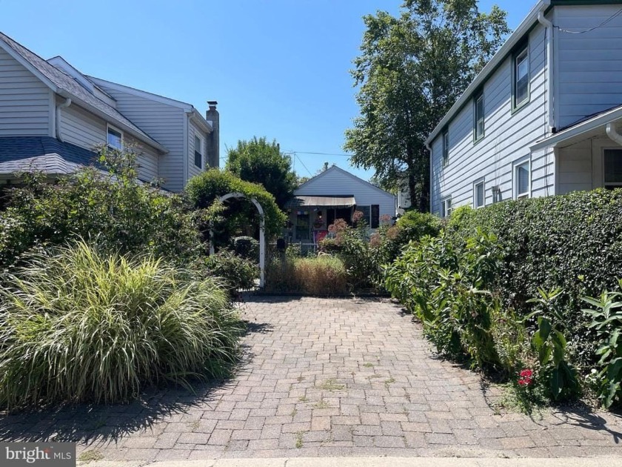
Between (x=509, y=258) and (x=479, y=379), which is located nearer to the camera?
(x=479, y=379)

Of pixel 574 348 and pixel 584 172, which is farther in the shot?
pixel 584 172

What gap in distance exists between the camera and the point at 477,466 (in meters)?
2.87

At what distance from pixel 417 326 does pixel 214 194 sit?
633cm

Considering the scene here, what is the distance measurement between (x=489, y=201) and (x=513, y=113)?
2.52 metres

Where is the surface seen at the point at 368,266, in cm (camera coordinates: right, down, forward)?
(145, 83, 1052)

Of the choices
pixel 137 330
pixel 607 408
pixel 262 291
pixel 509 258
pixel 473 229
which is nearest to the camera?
pixel 607 408

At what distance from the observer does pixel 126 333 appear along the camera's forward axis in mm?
4023

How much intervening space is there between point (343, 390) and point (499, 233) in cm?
353

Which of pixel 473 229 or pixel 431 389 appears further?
pixel 473 229

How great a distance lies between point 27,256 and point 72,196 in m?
1.08

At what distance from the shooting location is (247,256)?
11.0 m

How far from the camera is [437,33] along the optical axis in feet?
75.2

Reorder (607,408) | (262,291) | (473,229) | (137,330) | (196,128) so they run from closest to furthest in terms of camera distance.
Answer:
(607,408), (137,330), (473,229), (262,291), (196,128)

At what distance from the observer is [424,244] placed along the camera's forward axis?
7133 mm

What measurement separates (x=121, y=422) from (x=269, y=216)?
8.00 meters

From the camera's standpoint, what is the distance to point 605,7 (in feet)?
24.6

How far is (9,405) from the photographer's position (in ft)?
12.3

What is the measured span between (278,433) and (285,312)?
200 inches

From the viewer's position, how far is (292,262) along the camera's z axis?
11.0 m

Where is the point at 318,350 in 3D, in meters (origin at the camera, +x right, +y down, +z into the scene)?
(0.10, 1.57, 5.60)

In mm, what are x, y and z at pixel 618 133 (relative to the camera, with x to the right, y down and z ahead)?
(4864, -1574, 6570)

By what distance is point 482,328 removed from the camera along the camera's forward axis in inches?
175
